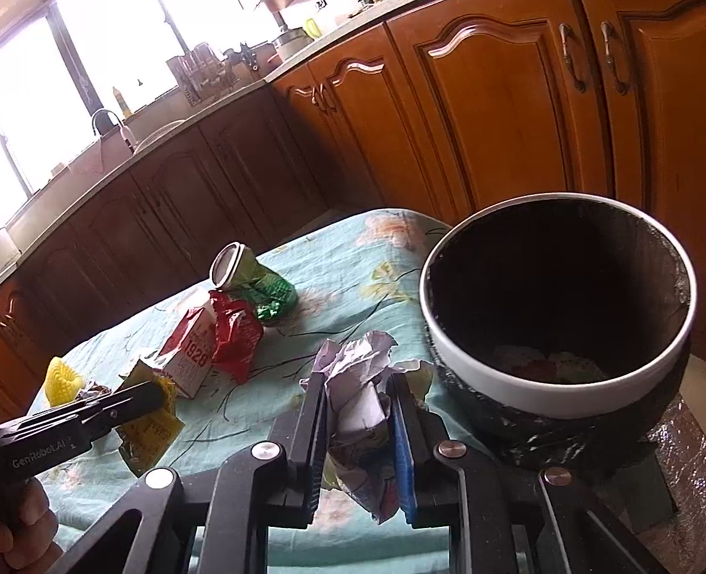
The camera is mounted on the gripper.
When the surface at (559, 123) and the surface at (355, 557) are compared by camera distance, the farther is the surface at (559, 123).
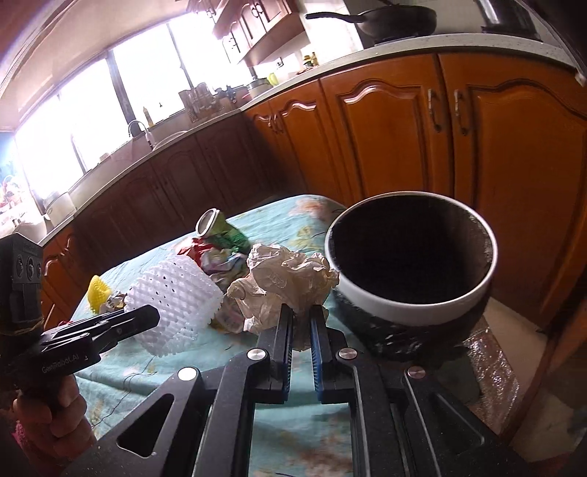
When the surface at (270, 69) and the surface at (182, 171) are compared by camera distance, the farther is the surface at (270, 69).
